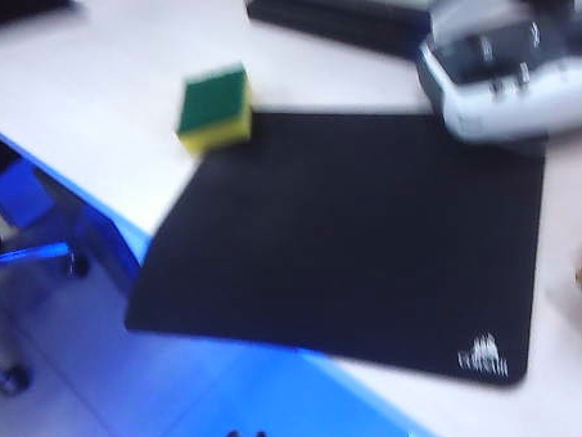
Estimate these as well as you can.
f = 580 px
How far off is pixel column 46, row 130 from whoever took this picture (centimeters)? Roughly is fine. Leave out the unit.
70

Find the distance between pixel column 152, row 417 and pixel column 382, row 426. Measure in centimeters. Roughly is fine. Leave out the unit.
49

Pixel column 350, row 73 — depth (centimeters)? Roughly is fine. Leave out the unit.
63

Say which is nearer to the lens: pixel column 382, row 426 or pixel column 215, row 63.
pixel column 215, row 63

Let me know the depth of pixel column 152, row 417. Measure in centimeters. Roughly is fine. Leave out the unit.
128

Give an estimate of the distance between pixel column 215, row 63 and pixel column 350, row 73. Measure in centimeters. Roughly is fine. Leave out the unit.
18

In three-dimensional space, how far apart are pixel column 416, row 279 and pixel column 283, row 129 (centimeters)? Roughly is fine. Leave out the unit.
24

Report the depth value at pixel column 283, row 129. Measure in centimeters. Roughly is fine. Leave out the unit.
59

